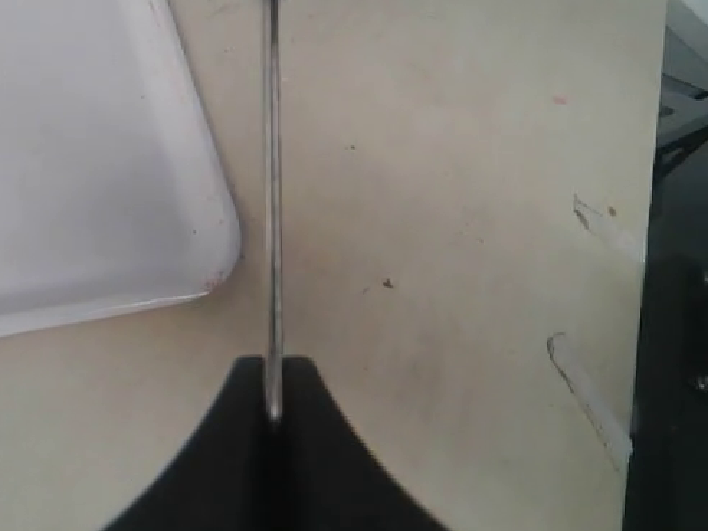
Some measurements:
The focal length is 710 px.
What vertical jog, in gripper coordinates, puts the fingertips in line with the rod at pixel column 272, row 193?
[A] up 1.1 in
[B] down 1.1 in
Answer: [B]
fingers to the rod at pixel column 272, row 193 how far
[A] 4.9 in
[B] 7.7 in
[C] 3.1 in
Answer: [B]
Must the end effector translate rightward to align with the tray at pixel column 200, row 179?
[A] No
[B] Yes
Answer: [A]
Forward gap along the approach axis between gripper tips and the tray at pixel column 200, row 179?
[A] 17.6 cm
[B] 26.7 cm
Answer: [A]
